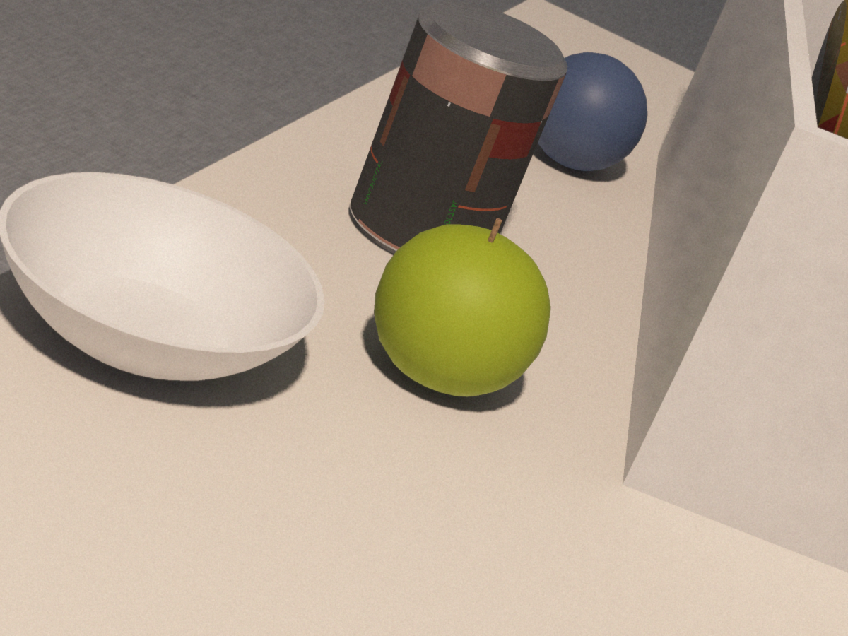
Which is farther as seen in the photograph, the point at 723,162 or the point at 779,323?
the point at 723,162

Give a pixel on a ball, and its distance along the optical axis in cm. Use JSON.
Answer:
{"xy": [595, 114], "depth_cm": 101.1}

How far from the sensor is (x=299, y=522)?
66.5 cm

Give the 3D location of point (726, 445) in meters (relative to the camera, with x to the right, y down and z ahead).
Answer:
(0.123, 0.052, 0.752)

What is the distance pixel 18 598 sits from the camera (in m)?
0.578

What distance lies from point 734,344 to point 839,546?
0.102m

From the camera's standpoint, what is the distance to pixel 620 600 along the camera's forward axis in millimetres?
693

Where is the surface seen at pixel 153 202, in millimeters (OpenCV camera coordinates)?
(-114, -49, 775)

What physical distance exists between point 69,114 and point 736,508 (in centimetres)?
173.6

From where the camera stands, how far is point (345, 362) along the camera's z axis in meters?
0.776

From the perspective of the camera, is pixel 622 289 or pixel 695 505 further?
pixel 622 289

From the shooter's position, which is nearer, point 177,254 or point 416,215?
point 177,254

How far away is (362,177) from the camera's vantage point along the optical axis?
0.887 m

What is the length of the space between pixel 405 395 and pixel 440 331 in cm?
4.1

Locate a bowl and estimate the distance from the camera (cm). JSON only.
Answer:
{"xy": [157, 275], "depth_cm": 77.0}

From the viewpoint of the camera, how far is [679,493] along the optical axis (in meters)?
0.765

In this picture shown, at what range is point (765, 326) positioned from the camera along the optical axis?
72.7 cm

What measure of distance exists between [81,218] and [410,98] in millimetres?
174

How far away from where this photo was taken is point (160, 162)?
2.333 metres
